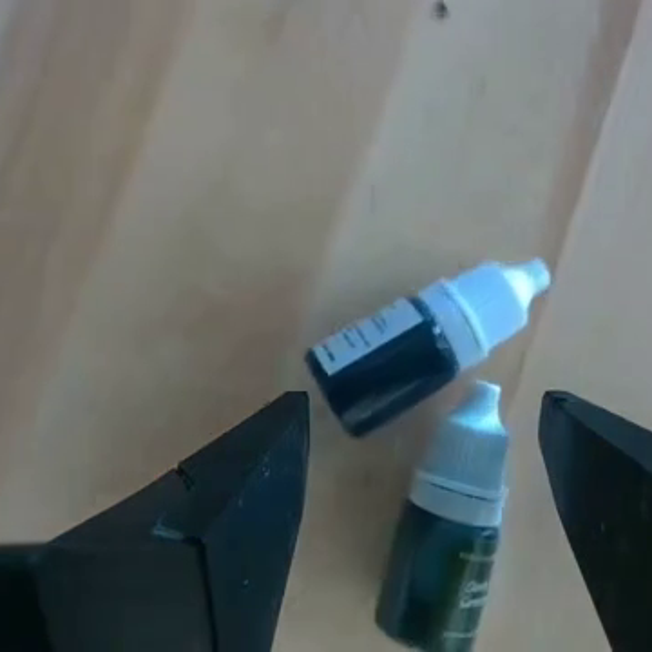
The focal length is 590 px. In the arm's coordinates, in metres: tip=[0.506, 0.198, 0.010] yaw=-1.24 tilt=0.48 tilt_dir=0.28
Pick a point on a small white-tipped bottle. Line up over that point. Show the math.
Small white-tipped bottle: at (388, 361)
Spot straight below the gripper: (440, 426)
Gap right in the picture ≈ -0.010 m
Gap up in the picture ≈ 0.011 m
Picture right, in the arm's axes = (cos(yaw), sin(yaw)) = (cos(-1.24), sin(-1.24)) = (0.325, -0.946)
Picture up, in the arm's axes = (-sin(yaw), cos(yaw)) = (0.946, 0.325)
Move = gap right × picture right + gap up × picture up = -0.010 × (0.325, -0.946) + 0.011 × (0.946, 0.325) = (0.007, 0.013) m
New position = tip + move = (0.506, 0.198) + (0.007, 0.013) = (0.513, 0.211) m
Length of the move = √(0.007² + 0.013²) = 0.015 m
Lined up before moving (within 0.02 m)? 0.015 < 0.02, so yes
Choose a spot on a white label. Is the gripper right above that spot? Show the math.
White label: at (363, 335)
Spot straight below the gripper: (440, 426)
Gap right in the picture ≈ -0.015 m
Gap up in the picture ≈ 0.016 m
Picture right, in the arm's axes = (cos(yaw), sin(yaw)) = (cos(-1.24), sin(-1.24)) = (0.325, -0.946)
Picture up, in the arm's axes = (-sin(yaw), cos(yaw)) = (0.946, 0.325)
Move = gap right × picture right + gap up × picture up = -0.015 × (0.325, -0.946) + 0.016 × (0.946, 0.325) = (0.010, 0.019) m
New position = tip + move = (0.506, 0.198) + (0.010, 0.019) = (0.516, 0.217) m
Length of the move = √(0.010² + 0.019²) = 0.021 m
Lined up (within 0.02 m)? 0.021 ≥ 0.02, so no
